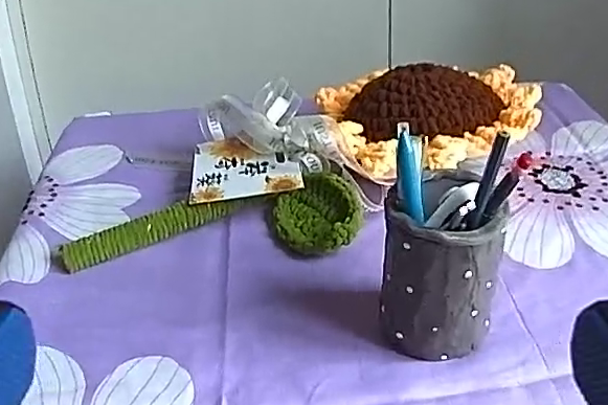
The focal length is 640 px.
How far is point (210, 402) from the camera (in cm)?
35.1
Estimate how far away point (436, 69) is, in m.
0.562
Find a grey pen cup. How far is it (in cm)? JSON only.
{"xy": [438, 291], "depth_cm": 35.0}
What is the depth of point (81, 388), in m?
0.356
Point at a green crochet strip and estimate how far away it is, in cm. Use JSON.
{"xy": [148, 230], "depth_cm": 48.2}
